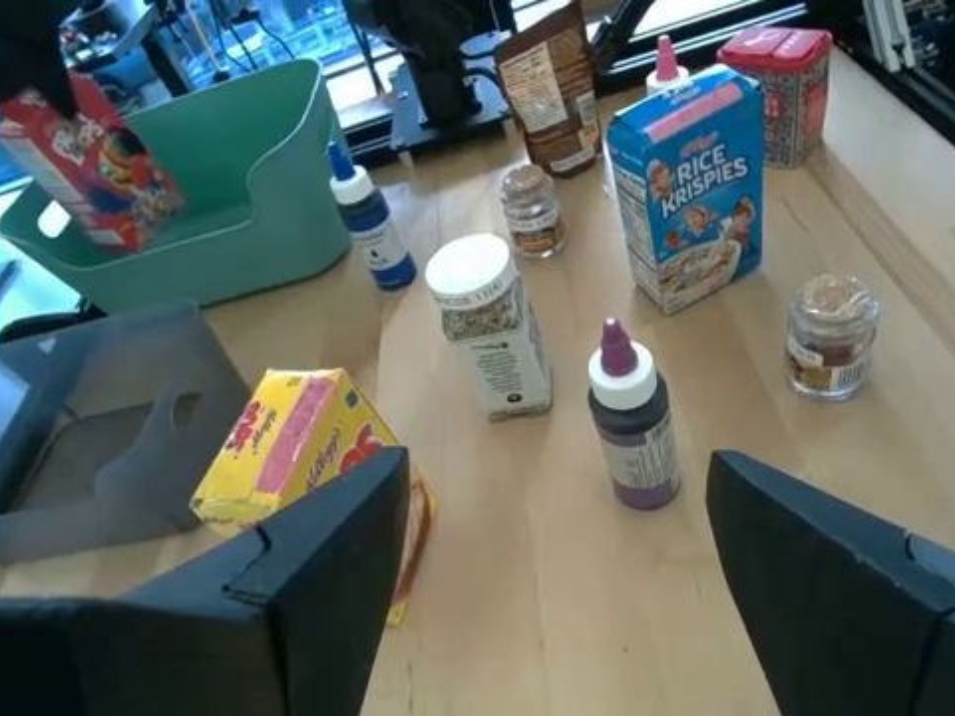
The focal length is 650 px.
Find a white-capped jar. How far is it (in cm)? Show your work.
Location: (472, 271)
Edges: (452, 343), (532, 313)
Size in the image = sqrt((532 - 452)^2 + (343 - 313)^2) = 85 px
True size ≈ 4.5 cm
Depth = focal length * true size / size in the image = 650 * 4.5 / 85 = 34.4 cm
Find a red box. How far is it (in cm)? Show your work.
Location: (82, 156)
Edges: (51, 194), (128, 128)
Size in the image = sqrt((128 - 51)^2 + (194 - 128)^2) = 101 px
True size ≈ 8.0 cm
Depth = focal length * true size / size in the image = 650 * 8.0 / 101 = 51.5 cm
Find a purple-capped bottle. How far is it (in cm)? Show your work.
Location: (625, 380)
Edges: (593, 419), (668, 408)
Size in the image = sqrt((668 - 593)^2 + (419 - 408)^2) = 76 px
True size ≈ 3.2 cm
Depth = focal length * true size / size in the image = 650 * 3.2 / 76 = 27.4 cm
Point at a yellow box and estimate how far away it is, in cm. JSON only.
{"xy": [313, 428], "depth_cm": 26.5}
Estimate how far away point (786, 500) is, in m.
0.083
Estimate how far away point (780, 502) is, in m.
0.083
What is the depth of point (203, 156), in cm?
63.0
